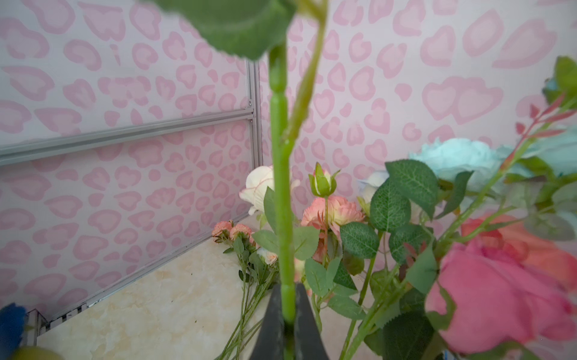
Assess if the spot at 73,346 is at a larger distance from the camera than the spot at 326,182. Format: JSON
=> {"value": true}
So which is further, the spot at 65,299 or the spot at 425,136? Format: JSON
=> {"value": "spot at 65,299"}
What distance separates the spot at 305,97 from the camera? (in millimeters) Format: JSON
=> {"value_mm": 58}
